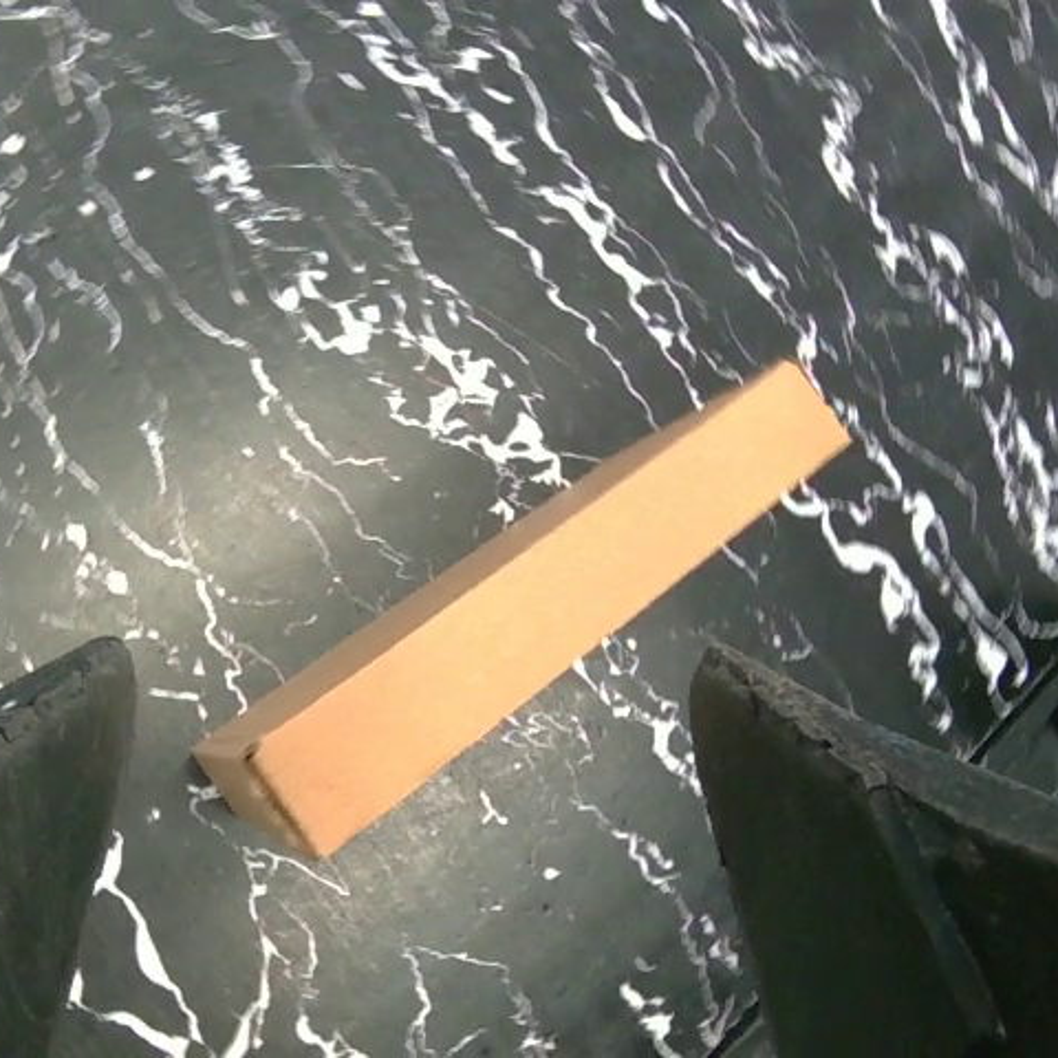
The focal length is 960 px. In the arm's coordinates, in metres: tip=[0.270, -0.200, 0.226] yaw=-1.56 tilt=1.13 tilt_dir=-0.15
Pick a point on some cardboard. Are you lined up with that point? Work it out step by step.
Cardboard: at (336, 748)
Spot straight below the gripper: (290, 692)
Offset right in the picture ~ 0.007 m
Offset up in the picture ~ -0.014 m
Picture right, in the arm's axes = (cos(yaw), sin(yaw)) = (cos(-1.56), sin(-1.56)) = (0.011, -1.000)
Picture up, in the arm's axes = (-sin(yaw), cos(yaw)) = (1.000, 0.011)
Move = offset right * picture right + offset up * picture up = 0.007 * (0.011, -1.000) + (-0.014) * (1.000, 0.011) = (-0.014, -0.007) m
New position = tip + move = (0.270, -0.200) + (-0.014, -0.007) = (0.256, -0.207) m
Distance to move = sqrt((-0.014)**2 + (-0.007)**2) = 0.016 m
Lined up (within 0.02 m)? 0.016 < 0.02, so yes
